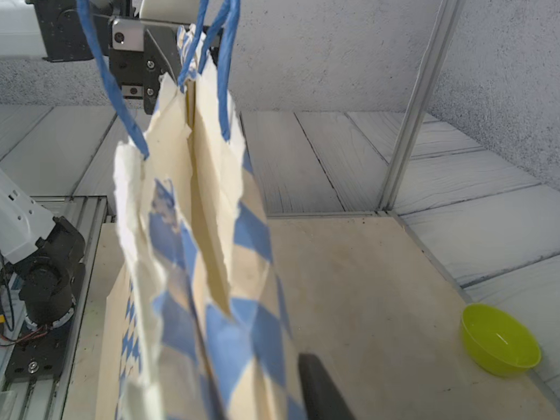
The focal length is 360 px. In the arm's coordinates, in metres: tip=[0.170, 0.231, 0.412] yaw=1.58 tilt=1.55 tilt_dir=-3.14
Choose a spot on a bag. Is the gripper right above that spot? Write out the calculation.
Bag: at (205, 261)
Spot straight below the gripper: (242, 364)
Gap right in the picture ≈ -0.013 m
Gap up in the picture ≈ 0.014 m
Picture right, in the arm's axes = (cos(yaw), sin(yaw)) = (cos(1.58), sin(1.58)) = (-0.009, 1.000)
Picture up, in the arm's axes = (-sin(yaw), cos(yaw)) = (-1.000, -0.009)
Move = gap right * picture right + gap up * picture up = -0.013 * (-0.009, 1.000) + 0.014 * (-1.000, -0.009) = (-0.014, -0.013) m
Target = tip + move = (0.170, 0.231) + (-0.014, -0.013) = (0.156, 0.218) m
Length of the move = sqrt((-0.014)^2 + (-0.013)^2) = 0.019 m
Lined up (within 0.02 m)? 0.019 < 0.02, so yes
